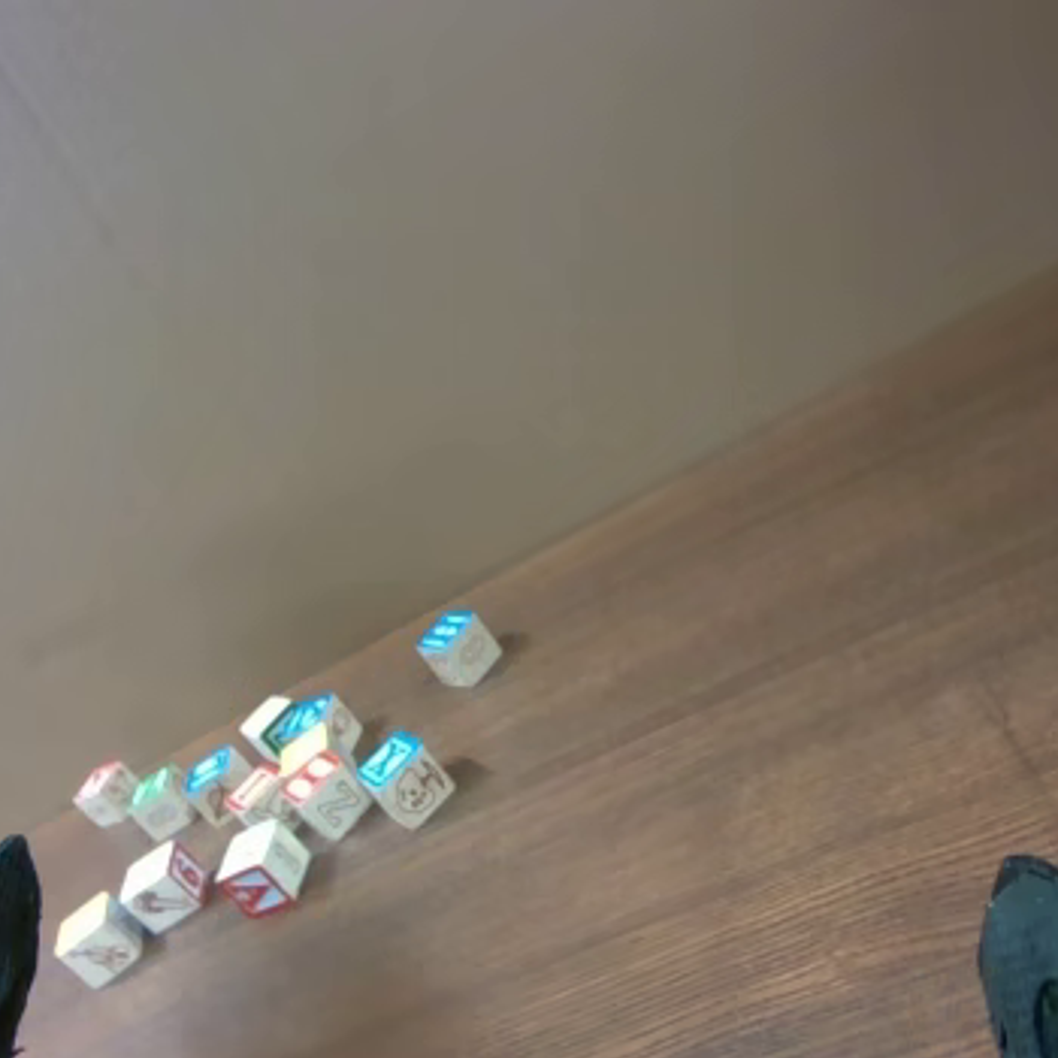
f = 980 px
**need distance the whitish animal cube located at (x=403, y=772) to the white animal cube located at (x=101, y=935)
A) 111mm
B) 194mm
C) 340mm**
B

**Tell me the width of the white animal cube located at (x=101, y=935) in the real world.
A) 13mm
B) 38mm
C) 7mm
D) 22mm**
B

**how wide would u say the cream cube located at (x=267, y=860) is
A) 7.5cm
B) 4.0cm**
B

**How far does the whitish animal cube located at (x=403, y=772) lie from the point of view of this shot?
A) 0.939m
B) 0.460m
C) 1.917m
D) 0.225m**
B

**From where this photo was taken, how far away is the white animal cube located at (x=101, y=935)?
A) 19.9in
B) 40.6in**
A

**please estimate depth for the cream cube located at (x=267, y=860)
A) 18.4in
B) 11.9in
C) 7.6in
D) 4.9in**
A

